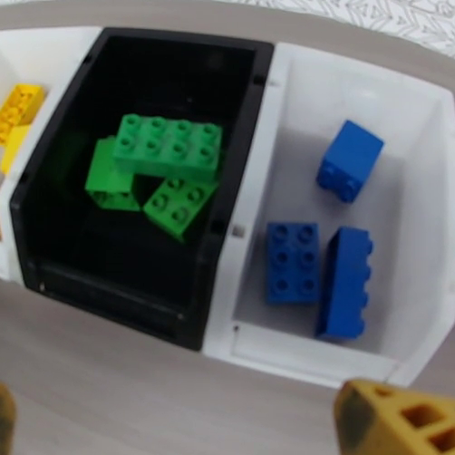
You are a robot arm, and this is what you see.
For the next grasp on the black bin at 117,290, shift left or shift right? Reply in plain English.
With the gripper as reference, the black bin at 117,290 sits to the left.

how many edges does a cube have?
A cube has 12 edges.

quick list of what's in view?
toy bricks, bins, table surface, patterned background, gripper fingers

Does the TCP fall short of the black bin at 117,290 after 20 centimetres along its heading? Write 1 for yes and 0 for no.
0

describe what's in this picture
Toy building bricks are sorted by colour into white and black bins on a pale surface, with parts of a yellow gripper at the bottom edge.

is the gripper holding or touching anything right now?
no, nothing

